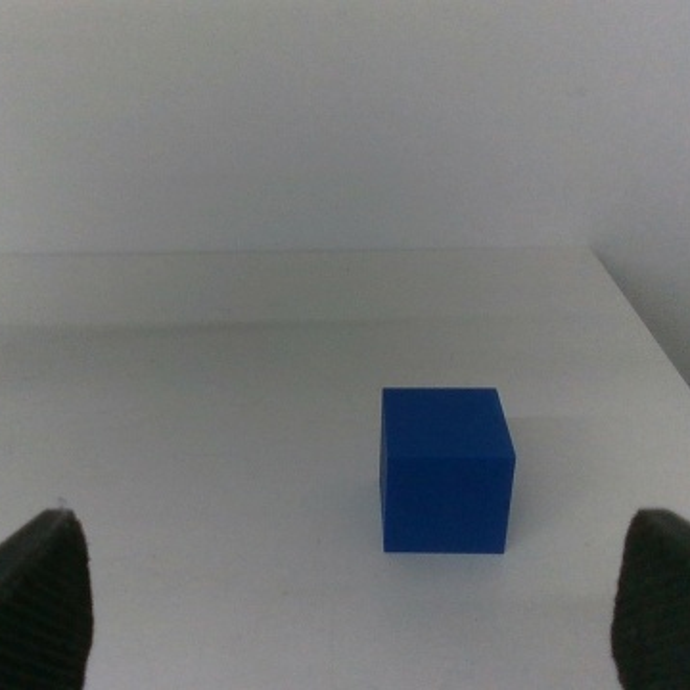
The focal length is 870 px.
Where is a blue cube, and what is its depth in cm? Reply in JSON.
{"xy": [445, 470], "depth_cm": 33.3}
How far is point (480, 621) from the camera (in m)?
0.337
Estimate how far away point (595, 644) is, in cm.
32.7
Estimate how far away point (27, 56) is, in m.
0.583
